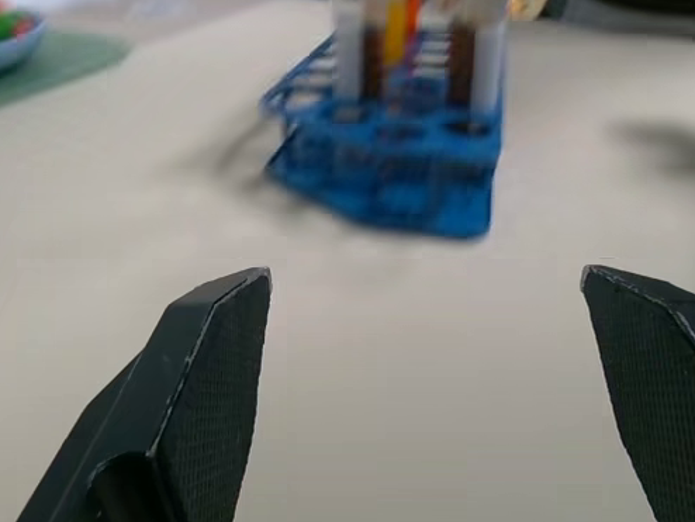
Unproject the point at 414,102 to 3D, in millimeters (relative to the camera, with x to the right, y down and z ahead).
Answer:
(38, -91, 313)

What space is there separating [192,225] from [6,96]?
10.71 inches

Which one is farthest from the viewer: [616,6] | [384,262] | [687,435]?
[616,6]

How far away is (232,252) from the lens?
10.62 inches

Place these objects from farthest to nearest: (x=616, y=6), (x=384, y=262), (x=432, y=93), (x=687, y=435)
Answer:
(x=616, y=6)
(x=432, y=93)
(x=384, y=262)
(x=687, y=435)

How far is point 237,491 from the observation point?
80 mm

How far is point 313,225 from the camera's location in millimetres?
289

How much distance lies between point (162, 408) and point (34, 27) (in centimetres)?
52.2

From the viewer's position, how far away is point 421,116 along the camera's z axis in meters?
0.296

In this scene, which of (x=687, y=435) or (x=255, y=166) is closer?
(x=687, y=435)

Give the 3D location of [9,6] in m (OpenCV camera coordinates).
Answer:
(-0.285, -0.215, 0.473)

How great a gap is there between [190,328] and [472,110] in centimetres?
26.6

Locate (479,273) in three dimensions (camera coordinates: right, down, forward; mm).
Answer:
(60, 6, 252)

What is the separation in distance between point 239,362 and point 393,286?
165 millimetres

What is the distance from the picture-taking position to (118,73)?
1.624 feet

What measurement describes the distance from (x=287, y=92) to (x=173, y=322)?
0.266 metres

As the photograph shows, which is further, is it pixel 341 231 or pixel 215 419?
pixel 341 231

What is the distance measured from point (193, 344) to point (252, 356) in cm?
2.3

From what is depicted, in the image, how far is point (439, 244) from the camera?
272 mm

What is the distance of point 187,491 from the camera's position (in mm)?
66

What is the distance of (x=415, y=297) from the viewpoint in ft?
0.787

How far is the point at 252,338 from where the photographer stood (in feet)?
0.308
